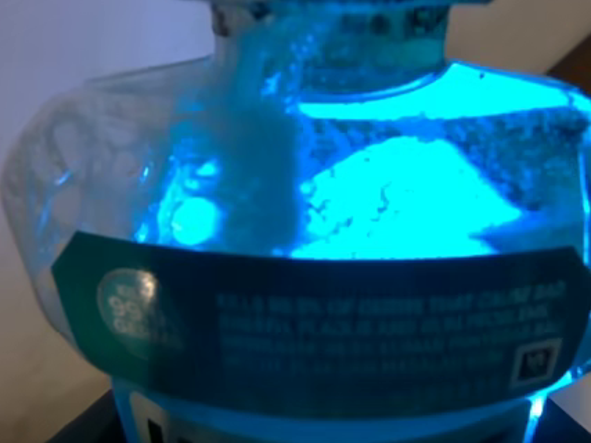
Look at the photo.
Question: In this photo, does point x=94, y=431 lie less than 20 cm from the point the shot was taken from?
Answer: Yes

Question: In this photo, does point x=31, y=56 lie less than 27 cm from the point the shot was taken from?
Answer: Yes

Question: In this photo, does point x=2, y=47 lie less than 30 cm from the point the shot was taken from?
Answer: Yes

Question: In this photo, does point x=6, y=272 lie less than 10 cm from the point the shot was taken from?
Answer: No

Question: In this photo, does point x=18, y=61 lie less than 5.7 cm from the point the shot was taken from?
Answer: No

